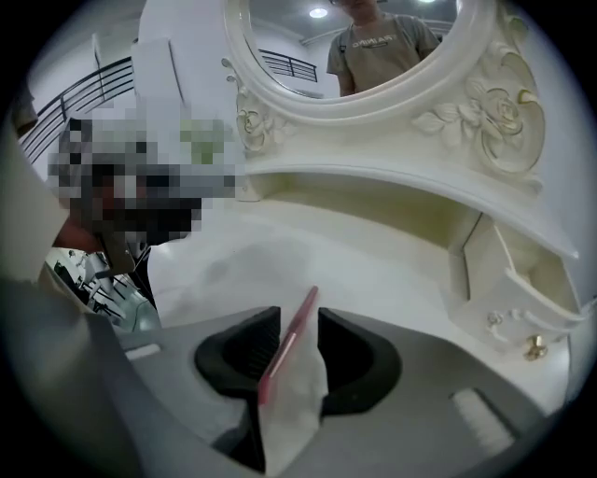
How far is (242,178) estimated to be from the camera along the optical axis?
0.32 meters

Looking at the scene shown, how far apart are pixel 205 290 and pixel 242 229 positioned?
0.14 m

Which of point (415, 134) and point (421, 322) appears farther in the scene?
point (415, 134)

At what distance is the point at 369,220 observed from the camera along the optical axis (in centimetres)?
21.7

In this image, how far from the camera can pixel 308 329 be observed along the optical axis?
12.2 centimetres

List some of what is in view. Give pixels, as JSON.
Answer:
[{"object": "small drawer", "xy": [508, 290]}]

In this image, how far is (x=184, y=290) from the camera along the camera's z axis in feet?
0.60

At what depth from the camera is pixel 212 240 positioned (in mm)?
271

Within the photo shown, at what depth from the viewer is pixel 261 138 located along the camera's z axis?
1.108 feet

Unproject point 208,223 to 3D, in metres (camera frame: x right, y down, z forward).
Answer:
(-0.244, -0.041, 0.335)

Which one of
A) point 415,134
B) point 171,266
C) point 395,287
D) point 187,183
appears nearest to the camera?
point 187,183

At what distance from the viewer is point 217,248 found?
244 millimetres

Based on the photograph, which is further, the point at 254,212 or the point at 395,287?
the point at 254,212

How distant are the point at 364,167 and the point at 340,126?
0.14 m

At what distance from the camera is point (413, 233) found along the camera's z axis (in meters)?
0.18

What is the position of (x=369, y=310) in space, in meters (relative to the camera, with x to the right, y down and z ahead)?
(0.069, 0.071, 0.122)

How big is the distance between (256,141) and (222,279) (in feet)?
1.25

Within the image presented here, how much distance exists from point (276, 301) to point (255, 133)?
419 mm
